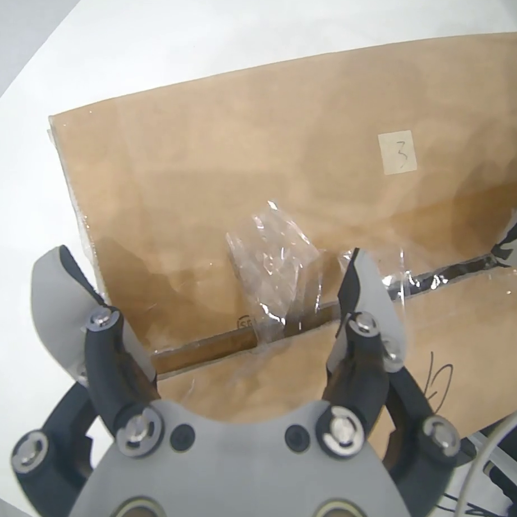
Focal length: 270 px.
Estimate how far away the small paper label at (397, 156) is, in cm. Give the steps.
Real size ≈ 2.1 cm
Edge pixels: (393, 131), (401, 173)
Size in the image = √((401 - 393)² + (173 - 131)²) = 43 px
Distance = focal length · real size / size in the image = 270 · 2.1 / 43 = 13.2 cm
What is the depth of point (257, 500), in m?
0.047
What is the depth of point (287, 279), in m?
0.126
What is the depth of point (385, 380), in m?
0.072
